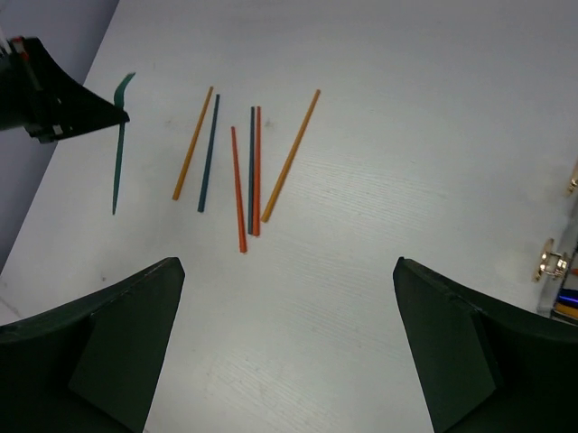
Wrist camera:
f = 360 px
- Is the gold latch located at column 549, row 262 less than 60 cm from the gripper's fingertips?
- Yes.
